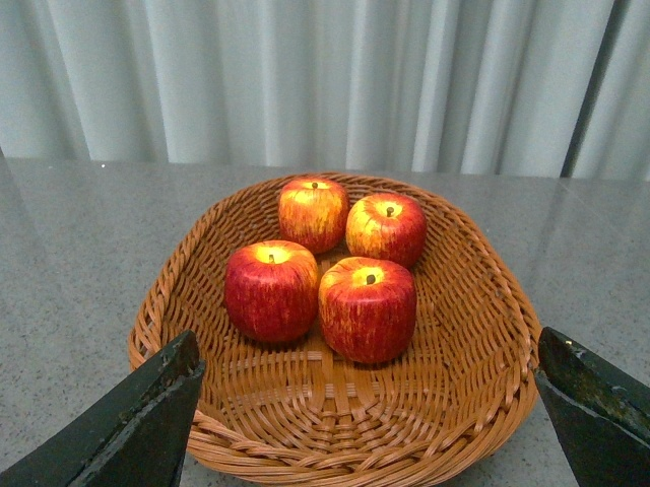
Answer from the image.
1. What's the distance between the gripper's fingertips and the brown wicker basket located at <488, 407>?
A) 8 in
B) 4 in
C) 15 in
B
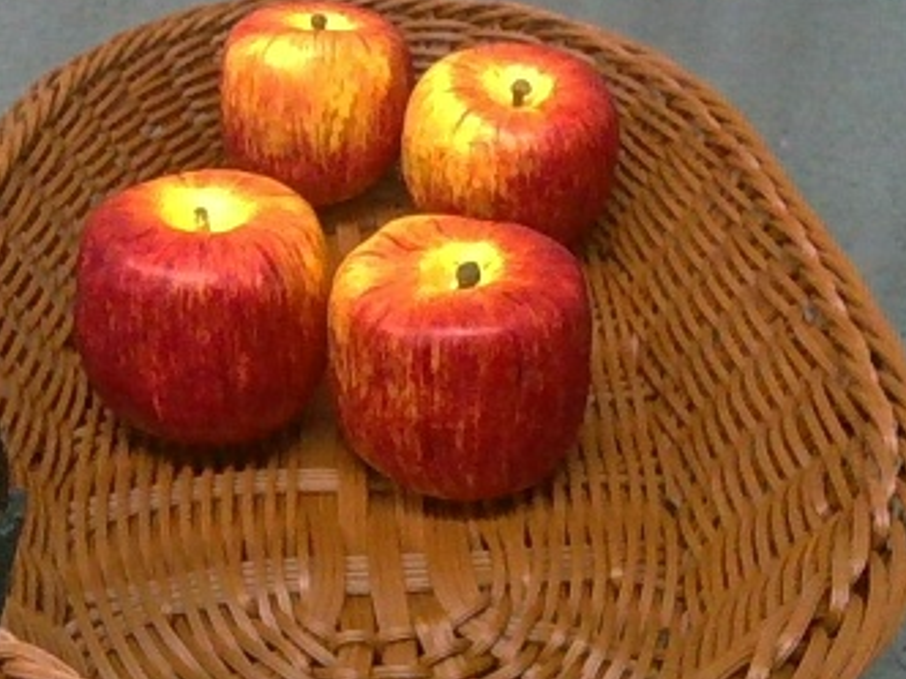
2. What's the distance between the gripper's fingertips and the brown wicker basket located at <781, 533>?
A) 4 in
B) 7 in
B
